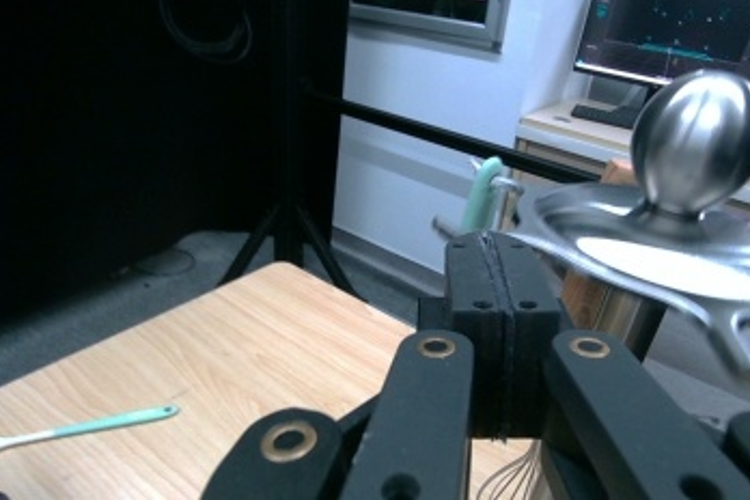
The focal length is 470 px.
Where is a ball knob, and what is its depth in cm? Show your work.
Pixel: (701, 128)
Opposite edges: (653, 98), (740, 185)
Size in pixels = sqrt((740 - 653)^2 + (185 - 98)^2) = 123 px
Real size: about 3.1 cm
Depth = focal length * real size / size in pixels = 470 * 3.1 / 123 = 11.8 cm
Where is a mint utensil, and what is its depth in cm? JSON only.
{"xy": [149, 414], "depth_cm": 49.8}
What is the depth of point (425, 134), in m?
1.301
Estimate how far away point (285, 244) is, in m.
1.717
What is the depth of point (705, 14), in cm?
140.4
